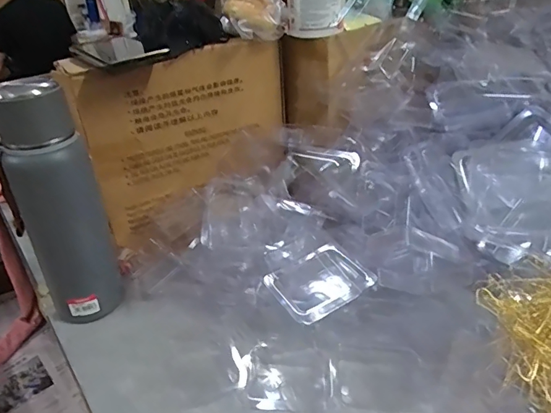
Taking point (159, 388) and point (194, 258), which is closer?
point (159, 388)

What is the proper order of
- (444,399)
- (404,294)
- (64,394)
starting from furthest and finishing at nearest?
(64,394)
(404,294)
(444,399)

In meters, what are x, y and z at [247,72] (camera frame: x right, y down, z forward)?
(-0.039, -0.180, 0.586)

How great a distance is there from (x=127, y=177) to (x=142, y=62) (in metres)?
0.155

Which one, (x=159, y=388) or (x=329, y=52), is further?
(x=329, y=52)

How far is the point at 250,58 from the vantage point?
1.912ft

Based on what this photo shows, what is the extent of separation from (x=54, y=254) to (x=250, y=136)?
11.93 inches

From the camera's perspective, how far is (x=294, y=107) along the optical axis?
0.632 meters

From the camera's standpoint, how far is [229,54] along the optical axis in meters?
0.564

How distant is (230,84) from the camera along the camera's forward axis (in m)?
0.580

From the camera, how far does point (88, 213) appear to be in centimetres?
46.9

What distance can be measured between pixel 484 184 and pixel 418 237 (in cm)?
10.7

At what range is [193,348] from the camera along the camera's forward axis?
1.560ft

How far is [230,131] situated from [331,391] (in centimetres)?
36.0

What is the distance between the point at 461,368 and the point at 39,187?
446 mm

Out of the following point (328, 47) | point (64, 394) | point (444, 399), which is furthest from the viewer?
point (64, 394)

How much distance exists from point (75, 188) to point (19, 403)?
2.097 ft

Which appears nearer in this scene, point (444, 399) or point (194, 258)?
point (444, 399)

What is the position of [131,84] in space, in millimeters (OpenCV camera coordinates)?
(-168, -142, 501)

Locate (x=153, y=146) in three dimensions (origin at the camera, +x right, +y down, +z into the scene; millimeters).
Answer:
(-158, -78, 558)

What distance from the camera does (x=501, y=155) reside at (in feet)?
1.674

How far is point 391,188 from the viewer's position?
1.605 ft

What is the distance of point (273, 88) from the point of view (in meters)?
0.614
